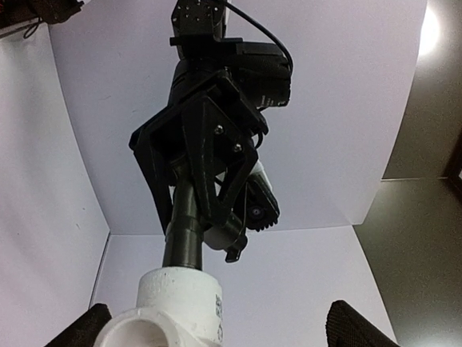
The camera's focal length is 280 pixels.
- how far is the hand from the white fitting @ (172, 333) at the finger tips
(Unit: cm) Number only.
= 2.3
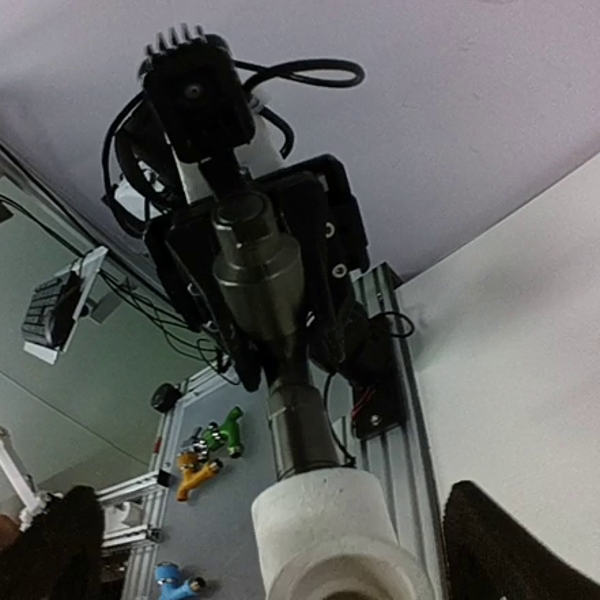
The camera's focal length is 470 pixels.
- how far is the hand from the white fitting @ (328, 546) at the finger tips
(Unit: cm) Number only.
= 1.7
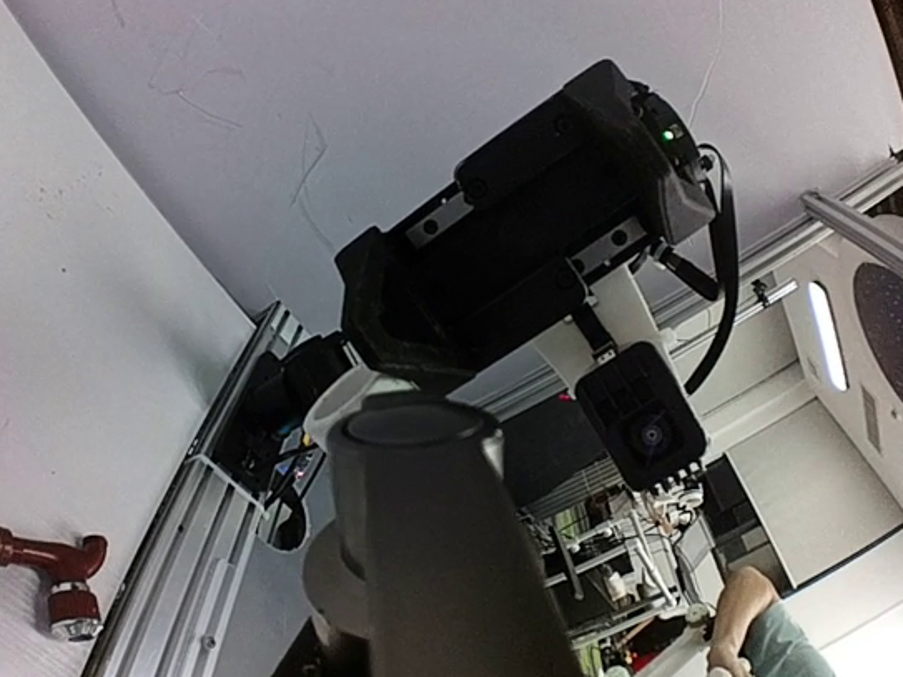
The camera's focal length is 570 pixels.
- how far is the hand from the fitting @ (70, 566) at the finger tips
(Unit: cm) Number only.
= 36.2
